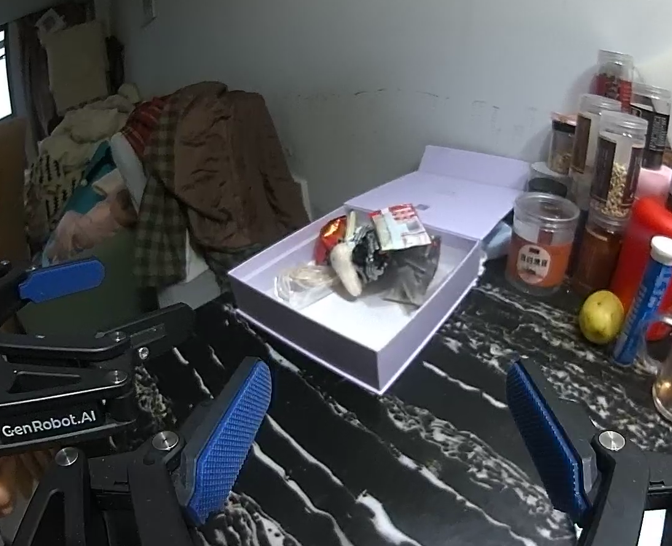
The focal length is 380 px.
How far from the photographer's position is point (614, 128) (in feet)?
1.014

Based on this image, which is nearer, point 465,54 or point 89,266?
point 89,266

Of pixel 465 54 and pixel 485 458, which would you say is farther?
pixel 465 54

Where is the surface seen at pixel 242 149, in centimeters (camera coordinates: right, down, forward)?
(-25.8, -32.7, 96.3)

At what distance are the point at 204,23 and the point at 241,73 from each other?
0.364 meters

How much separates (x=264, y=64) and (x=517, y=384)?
1.164 metres

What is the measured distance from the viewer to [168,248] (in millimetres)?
863

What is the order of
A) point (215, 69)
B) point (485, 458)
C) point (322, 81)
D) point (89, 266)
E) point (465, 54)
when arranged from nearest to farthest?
point (89, 266) → point (485, 458) → point (465, 54) → point (322, 81) → point (215, 69)

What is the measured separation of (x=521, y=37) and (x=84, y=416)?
2.289 feet

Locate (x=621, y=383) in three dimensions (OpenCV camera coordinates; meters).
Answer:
(0.288, 0.120, 0.296)

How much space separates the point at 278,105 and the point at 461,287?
0.868m

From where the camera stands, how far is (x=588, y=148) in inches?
14.89

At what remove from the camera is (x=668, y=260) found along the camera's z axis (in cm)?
23.8

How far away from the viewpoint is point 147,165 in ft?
2.656

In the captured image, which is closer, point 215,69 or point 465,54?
point 465,54

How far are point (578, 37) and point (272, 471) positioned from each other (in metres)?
0.692

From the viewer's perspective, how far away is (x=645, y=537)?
0.160 meters

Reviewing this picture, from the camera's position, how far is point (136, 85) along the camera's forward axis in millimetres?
2110

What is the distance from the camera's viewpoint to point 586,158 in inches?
15.25

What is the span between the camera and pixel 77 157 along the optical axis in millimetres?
1646

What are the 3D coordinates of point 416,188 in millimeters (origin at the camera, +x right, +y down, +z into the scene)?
(132, -142, 611)

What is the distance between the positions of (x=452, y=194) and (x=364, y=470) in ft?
1.469

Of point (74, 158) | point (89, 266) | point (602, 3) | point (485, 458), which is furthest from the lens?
point (74, 158)
